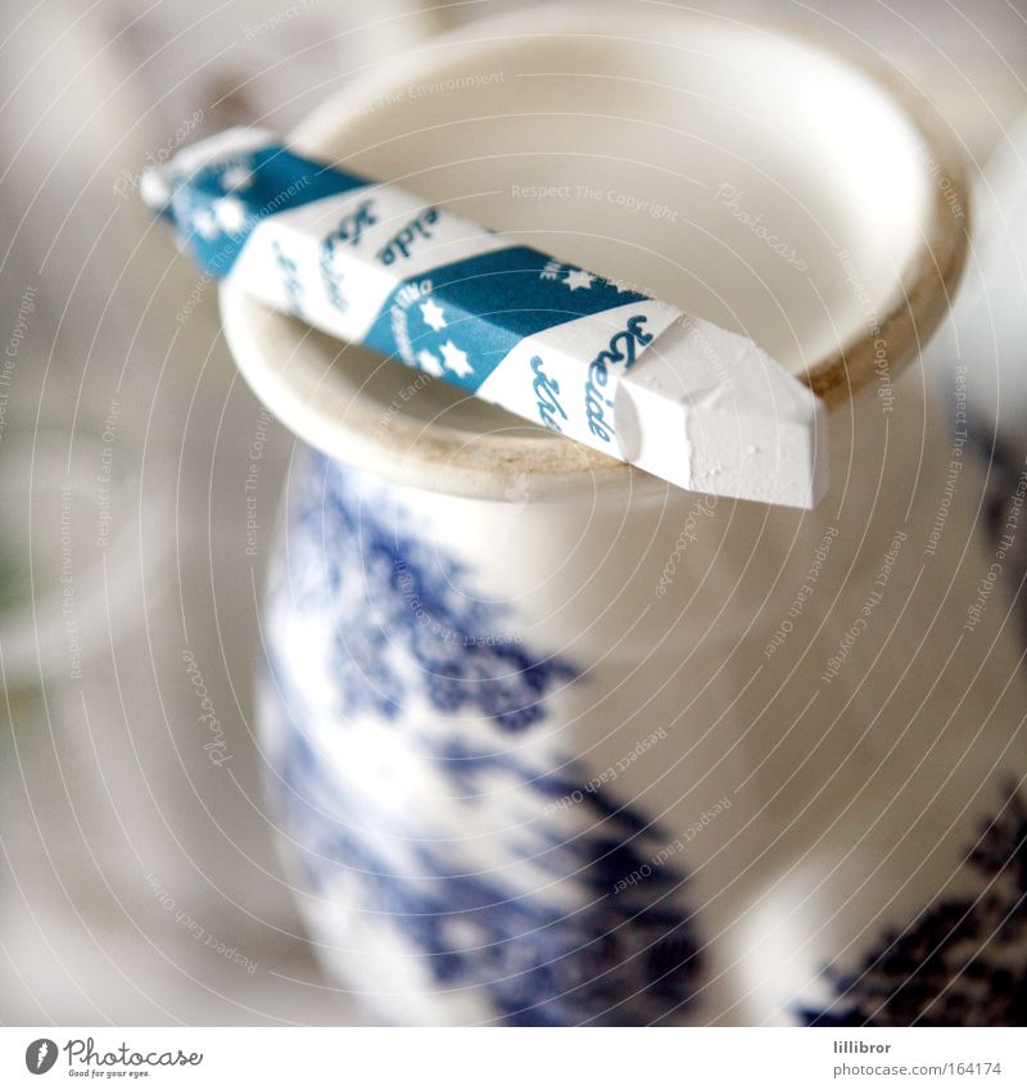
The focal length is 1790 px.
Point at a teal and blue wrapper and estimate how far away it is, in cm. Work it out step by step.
Location: (497, 319)
Edge pixels: (153, 170), (826, 462)
Size in the image = sqrt((826 - 153)**2 + (462 - 170)**2) = 734 px
True size ~ 6.8 cm
Depth = focal length * true size / size in the image = 1790 * 6.8 / 734 = 16.6 cm
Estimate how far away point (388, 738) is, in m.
0.18
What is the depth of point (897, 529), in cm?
17.9
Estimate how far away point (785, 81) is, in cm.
17.9
